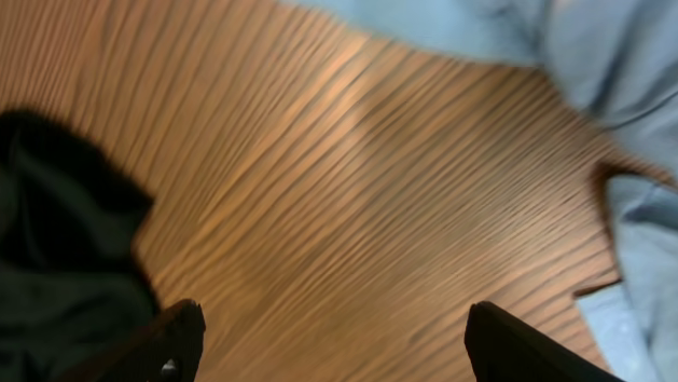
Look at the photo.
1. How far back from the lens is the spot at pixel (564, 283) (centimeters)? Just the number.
20.5
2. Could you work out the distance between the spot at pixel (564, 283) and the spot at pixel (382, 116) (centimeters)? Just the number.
14.5
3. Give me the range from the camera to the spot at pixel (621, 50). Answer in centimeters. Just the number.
13.1
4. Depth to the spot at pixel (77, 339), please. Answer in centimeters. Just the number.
32.3
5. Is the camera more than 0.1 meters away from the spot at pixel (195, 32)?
Yes
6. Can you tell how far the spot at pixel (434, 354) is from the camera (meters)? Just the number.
0.250
